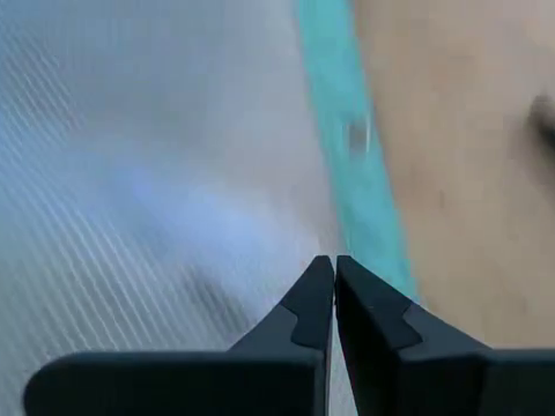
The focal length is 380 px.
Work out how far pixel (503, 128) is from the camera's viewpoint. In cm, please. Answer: 17cm.
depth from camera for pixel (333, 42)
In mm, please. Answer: 209mm.
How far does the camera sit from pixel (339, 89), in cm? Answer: 20cm.
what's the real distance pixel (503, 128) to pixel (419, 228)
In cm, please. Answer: 6cm.
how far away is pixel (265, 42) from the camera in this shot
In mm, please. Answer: 213mm.
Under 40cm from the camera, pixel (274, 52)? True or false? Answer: True.
